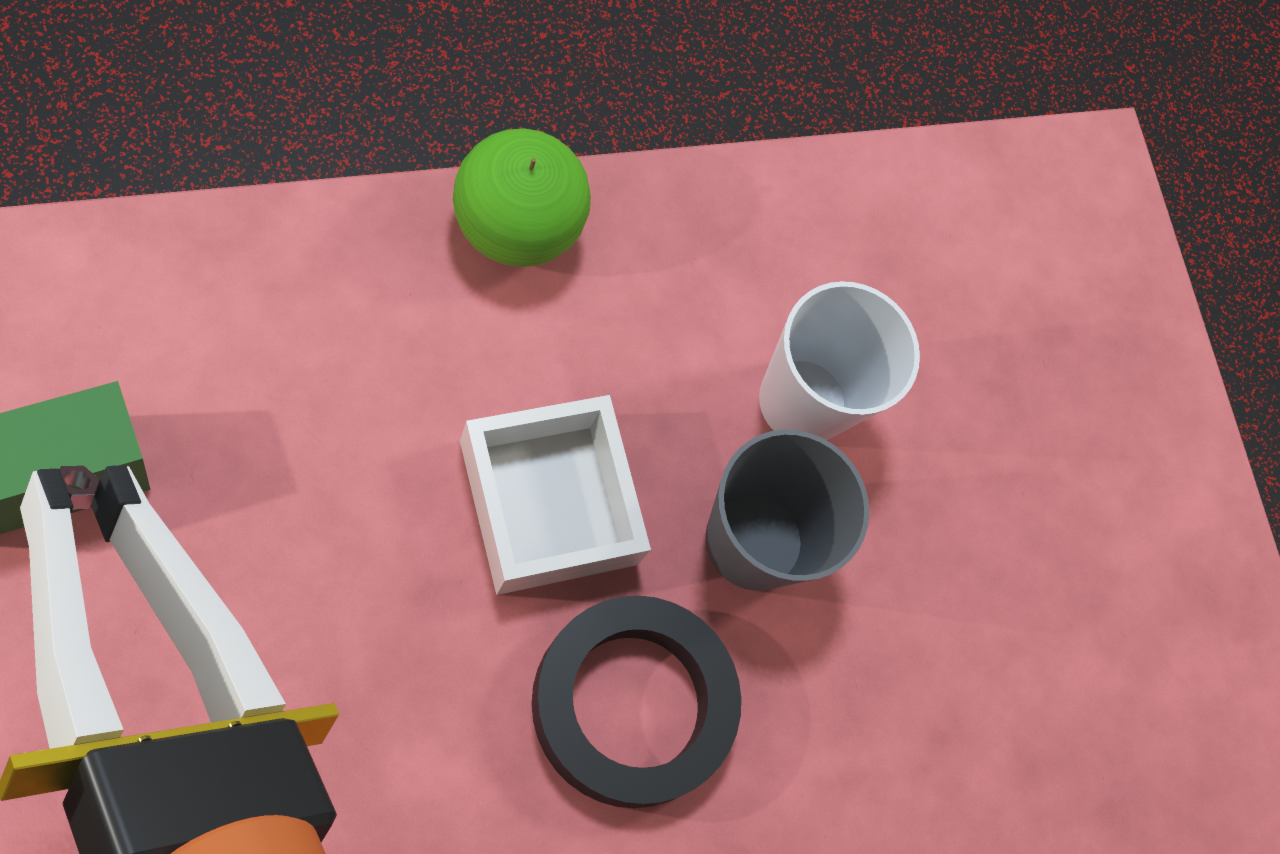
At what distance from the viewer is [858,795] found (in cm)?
92.2

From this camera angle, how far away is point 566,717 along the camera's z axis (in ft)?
2.879

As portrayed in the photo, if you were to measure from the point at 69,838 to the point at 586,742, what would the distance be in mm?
270

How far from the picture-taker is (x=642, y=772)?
34.51 inches

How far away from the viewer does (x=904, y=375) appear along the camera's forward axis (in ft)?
3.023

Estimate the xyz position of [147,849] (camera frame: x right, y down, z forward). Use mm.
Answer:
(-161, 138, 530)

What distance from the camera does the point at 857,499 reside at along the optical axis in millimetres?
900

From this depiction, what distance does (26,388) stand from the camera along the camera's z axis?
2.944 feet

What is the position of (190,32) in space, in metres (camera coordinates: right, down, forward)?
(-0.491, -0.431, 1.769)

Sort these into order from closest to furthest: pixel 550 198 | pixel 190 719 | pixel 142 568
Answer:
pixel 142 568 < pixel 190 719 < pixel 550 198

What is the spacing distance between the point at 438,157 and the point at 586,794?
1044 mm

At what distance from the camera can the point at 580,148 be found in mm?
1825

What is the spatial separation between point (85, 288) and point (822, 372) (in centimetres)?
43.8

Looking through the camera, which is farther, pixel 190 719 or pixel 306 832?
pixel 190 719

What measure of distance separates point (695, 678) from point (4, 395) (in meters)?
0.415

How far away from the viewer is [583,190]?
941 millimetres

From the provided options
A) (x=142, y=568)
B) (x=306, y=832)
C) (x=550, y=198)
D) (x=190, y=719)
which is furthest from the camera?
(x=550, y=198)

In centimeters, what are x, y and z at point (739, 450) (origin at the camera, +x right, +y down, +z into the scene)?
(5.5, 1.3, 88.8)

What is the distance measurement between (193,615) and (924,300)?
0.567m

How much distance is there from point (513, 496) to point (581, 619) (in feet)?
0.282

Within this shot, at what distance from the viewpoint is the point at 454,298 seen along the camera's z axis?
0.968m
